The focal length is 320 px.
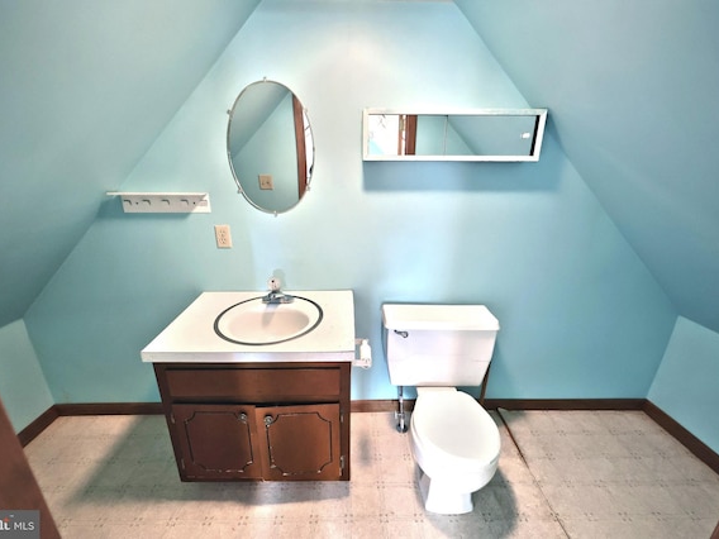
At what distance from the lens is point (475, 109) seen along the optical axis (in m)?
1.34

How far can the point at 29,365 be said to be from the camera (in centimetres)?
170

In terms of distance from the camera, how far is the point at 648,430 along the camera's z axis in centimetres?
182

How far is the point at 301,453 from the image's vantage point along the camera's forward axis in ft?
4.43

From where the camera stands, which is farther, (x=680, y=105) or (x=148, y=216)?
(x=148, y=216)

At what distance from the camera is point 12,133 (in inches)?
34.5

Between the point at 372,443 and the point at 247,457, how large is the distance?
0.67 metres

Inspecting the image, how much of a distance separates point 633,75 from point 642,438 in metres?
1.86

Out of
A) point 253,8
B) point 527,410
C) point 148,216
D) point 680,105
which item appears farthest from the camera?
point 527,410

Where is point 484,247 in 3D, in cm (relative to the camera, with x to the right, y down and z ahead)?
(64, -11, 164)

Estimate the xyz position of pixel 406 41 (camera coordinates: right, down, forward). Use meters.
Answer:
(0.20, -0.97, 1.36)

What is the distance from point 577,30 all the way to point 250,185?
1.34 metres

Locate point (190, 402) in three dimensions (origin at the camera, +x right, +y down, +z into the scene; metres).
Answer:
(-0.67, 0.53, 1.27)

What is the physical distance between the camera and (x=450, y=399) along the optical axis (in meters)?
1.49

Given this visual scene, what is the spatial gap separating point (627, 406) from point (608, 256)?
1.00 metres

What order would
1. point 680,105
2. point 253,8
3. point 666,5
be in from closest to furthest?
point 666,5 < point 680,105 < point 253,8

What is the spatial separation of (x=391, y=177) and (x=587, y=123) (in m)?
0.78

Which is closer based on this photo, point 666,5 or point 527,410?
point 666,5

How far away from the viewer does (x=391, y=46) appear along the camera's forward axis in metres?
1.36

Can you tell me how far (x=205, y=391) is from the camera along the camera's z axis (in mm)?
1247

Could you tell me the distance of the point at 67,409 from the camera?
1.86 meters

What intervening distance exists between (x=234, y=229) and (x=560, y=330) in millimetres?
1825

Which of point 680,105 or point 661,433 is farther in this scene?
point 661,433
